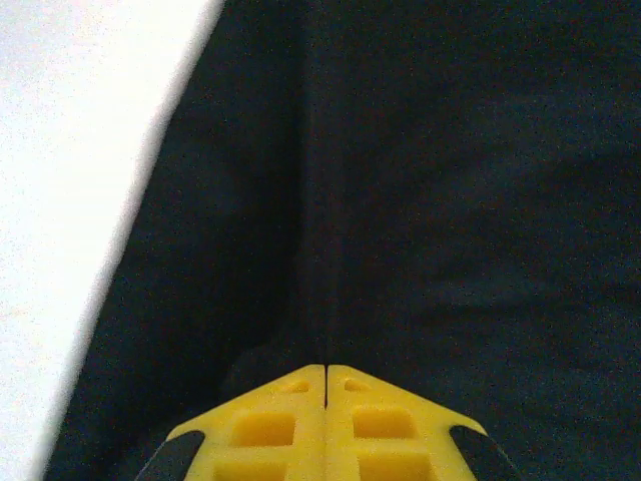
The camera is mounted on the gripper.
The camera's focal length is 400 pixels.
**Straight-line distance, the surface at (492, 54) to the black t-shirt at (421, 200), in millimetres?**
92 millimetres

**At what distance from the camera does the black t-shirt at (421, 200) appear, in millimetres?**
200 millimetres

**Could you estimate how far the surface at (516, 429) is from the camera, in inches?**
7.8 inches

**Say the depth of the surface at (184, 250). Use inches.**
6.6 inches

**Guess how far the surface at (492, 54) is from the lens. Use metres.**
0.212 metres

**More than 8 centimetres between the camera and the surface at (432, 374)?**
yes

